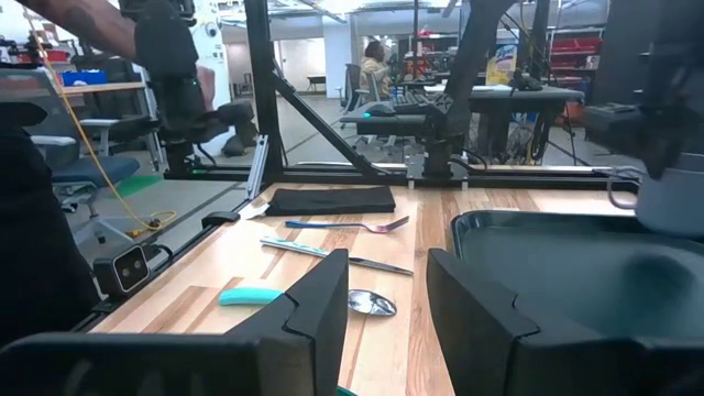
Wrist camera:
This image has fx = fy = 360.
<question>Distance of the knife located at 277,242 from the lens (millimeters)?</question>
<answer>509 mm</answer>
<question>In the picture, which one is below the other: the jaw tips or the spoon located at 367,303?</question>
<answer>the spoon located at 367,303</answer>
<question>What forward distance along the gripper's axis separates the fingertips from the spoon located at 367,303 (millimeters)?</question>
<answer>214 mm</answer>
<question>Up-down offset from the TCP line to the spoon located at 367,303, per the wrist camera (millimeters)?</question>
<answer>174 mm down</answer>
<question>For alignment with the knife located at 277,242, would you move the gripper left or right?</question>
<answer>left</answer>
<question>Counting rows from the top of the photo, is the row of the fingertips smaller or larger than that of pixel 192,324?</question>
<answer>smaller</answer>
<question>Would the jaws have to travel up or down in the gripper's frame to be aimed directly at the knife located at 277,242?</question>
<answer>down</answer>
